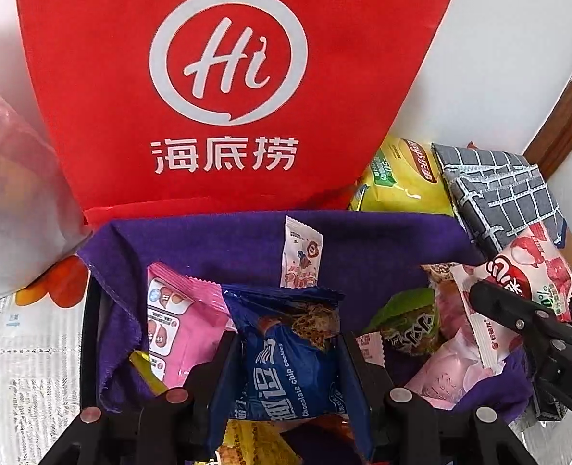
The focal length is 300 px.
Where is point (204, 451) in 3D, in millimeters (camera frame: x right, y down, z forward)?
(-21, 55, 57)

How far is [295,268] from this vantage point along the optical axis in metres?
0.208

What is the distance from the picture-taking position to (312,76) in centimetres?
15.1

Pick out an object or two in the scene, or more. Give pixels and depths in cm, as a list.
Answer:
- white stick packet (301,254): 21.3 cm
- blue chocolate chip cookie packet (288,373): 9.7 cm
- purple cloth-lined basket (370,257): 25.4 cm
- red paper bag (226,75): 14.1 cm
- pink packet (178,320): 13.7 cm

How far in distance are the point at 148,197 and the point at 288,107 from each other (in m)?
0.116

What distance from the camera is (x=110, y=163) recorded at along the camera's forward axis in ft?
0.540

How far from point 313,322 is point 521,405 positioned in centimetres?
21.0

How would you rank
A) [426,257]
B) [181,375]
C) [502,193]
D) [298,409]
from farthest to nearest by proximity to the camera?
[502,193] > [426,257] > [181,375] > [298,409]

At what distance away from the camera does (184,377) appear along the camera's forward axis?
0.124m

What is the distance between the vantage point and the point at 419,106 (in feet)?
1.037

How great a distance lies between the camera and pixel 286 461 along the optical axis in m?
0.107

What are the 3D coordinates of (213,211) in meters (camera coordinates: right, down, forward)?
(-0.055, -0.016, 0.222)

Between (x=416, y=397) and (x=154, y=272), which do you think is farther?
(x=154, y=272)

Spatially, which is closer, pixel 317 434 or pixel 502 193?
pixel 317 434

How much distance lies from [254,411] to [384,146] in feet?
0.930

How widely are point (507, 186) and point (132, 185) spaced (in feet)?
1.425

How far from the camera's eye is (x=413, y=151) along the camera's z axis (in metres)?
0.314

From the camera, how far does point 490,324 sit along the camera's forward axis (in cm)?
14.6
